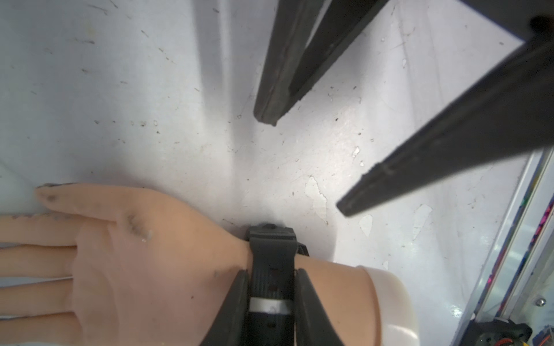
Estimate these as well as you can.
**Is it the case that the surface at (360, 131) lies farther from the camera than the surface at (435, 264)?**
Nope

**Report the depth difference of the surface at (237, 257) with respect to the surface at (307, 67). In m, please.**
~0.029 meters

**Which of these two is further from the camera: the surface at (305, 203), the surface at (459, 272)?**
The surface at (459, 272)

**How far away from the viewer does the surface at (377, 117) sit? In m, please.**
~0.130 meters

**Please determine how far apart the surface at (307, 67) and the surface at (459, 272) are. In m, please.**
~0.231 meters

